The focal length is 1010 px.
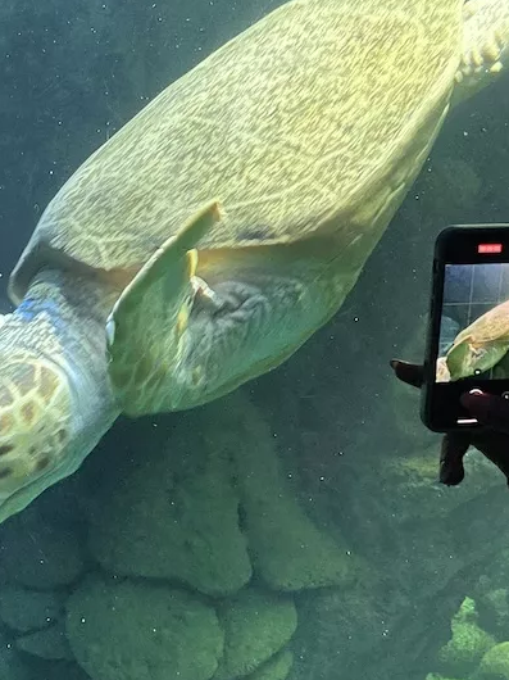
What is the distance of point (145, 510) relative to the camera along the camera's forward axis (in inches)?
144

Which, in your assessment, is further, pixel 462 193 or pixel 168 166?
pixel 462 193

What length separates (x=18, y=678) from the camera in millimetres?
3731

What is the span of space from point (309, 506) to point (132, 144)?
1.57m

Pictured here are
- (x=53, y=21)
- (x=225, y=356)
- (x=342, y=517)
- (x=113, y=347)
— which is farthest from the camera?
(x=53, y=21)

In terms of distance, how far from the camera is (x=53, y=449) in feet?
10.1

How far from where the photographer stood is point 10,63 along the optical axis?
190 inches

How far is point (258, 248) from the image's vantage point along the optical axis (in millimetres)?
3328

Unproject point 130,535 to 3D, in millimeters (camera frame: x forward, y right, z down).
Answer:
(3638, -439, 668)

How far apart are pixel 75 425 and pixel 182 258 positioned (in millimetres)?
848

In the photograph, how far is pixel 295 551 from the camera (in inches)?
153

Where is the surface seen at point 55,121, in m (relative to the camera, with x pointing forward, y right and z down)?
(4.95, -1.00, -1.10)

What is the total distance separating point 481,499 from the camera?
13.9ft

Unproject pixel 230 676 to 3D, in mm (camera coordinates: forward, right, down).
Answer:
(3638, -93, 1116)

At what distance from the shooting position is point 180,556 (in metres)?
3.62

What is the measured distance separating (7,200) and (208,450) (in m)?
1.93

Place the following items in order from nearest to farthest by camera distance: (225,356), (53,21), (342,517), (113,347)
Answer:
(113,347) < (225,356) < (342,517) < (53,21)

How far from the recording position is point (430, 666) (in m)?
4.38

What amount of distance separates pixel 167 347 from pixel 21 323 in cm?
94

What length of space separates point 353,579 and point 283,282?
1.23m

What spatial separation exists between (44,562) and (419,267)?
1.85m

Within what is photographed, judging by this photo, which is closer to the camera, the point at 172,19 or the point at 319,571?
the point at 319,571

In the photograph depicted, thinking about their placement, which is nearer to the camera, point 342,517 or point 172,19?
point 342,517
